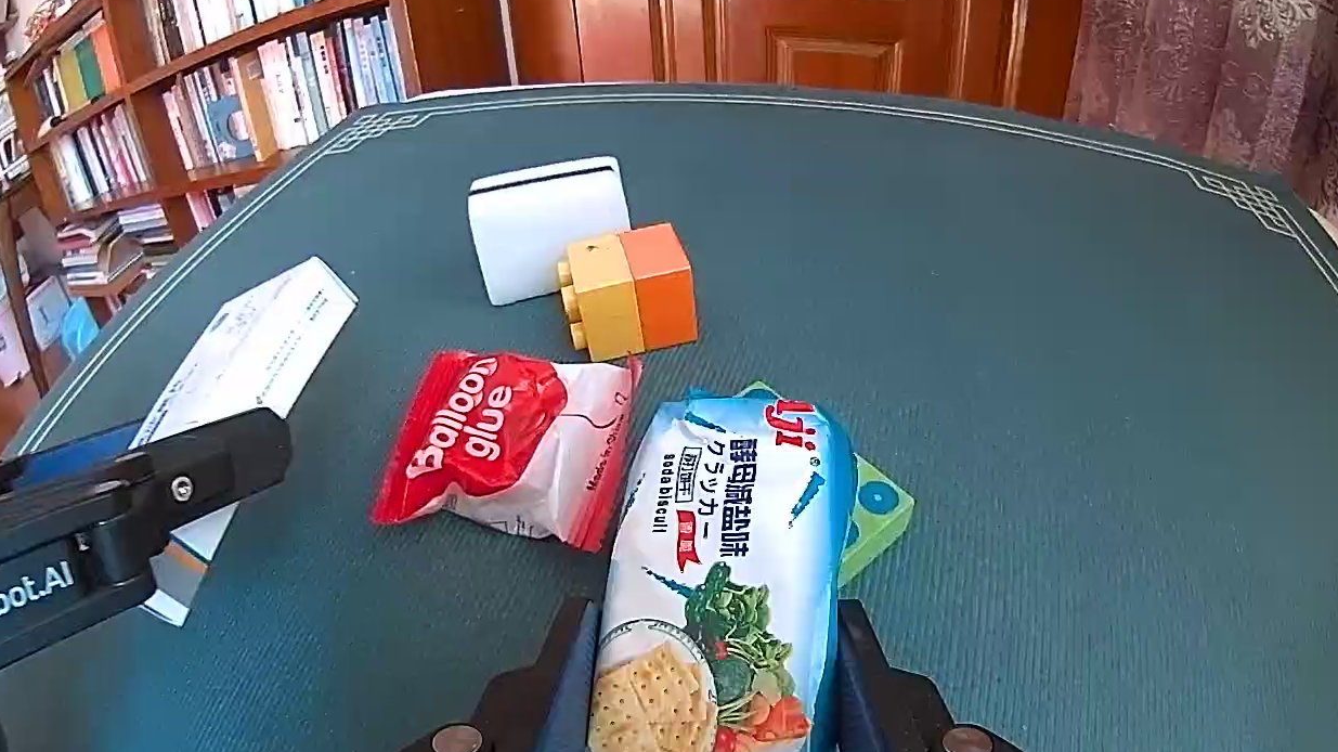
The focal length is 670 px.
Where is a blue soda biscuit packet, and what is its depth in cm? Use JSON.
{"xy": [709, 736], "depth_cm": 9.4}
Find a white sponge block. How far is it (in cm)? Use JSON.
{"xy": [534, 212], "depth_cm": 23.1}
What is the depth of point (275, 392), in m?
0.14
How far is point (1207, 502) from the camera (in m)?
0.17
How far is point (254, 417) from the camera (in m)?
0.13
